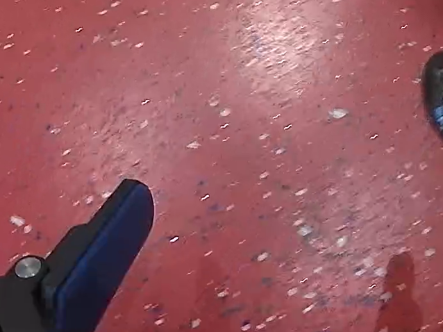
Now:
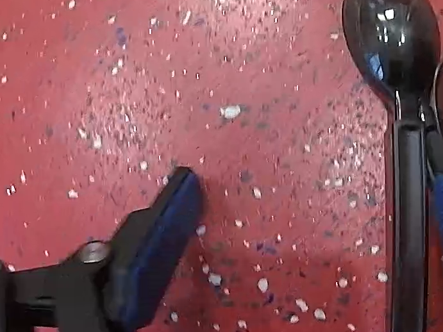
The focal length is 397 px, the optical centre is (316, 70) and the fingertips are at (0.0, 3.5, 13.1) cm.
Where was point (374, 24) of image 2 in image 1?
[439, 86]
